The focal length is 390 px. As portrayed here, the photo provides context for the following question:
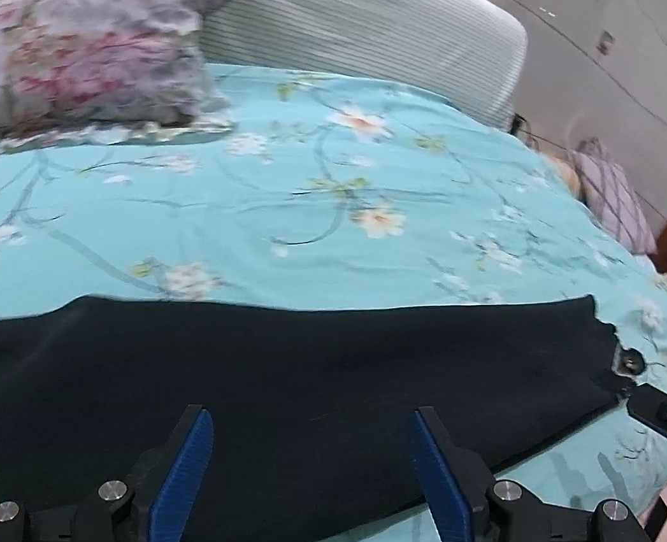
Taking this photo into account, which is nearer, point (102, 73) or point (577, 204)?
point (102, 73)

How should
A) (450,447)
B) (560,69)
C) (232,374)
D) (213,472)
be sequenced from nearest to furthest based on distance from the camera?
(450,447) → (213,472) → (232,374) → (560,69)

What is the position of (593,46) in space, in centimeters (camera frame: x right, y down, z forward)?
(94.8, -83.8, 101.9)

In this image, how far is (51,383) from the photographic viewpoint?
161 mm

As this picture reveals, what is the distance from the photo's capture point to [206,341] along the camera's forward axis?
0.214m

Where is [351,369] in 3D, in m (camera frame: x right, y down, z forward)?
(0.011, 0.059, 0.230)

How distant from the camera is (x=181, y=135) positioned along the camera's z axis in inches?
16.52

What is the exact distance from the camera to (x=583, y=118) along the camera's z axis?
121.7 centimetres

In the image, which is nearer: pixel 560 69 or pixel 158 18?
pixel 158 18

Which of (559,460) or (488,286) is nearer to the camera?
(559,460)

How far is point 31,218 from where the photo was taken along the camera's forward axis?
0.862ft

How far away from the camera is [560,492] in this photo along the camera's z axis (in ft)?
0.637

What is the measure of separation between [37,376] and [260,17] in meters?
0.573

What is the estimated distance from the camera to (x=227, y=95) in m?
0.500

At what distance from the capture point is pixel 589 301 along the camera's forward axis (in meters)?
0.323

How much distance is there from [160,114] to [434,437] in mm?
467

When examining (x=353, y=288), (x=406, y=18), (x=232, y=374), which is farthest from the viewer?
(x=406, y=18)

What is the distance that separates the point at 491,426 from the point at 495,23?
2.846 ft

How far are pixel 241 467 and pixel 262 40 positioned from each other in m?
0.590

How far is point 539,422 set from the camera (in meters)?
0.228

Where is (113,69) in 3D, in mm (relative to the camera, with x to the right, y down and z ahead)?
(-250, -244, 364)

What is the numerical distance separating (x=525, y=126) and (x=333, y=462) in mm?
1150

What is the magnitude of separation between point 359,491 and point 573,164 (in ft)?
4.933
